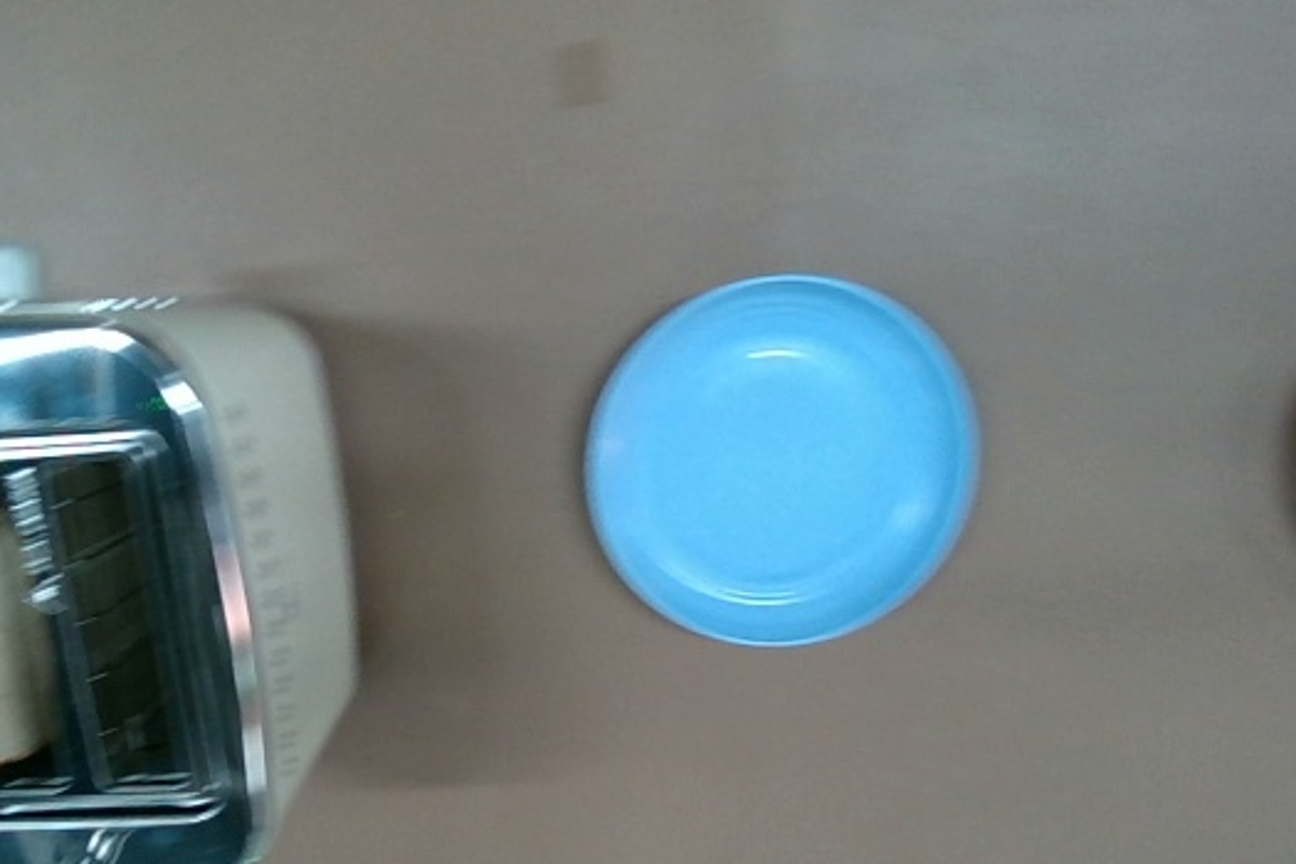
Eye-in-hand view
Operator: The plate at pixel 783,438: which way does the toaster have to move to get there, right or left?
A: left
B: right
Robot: B
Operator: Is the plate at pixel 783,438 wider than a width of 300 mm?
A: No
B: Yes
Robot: A
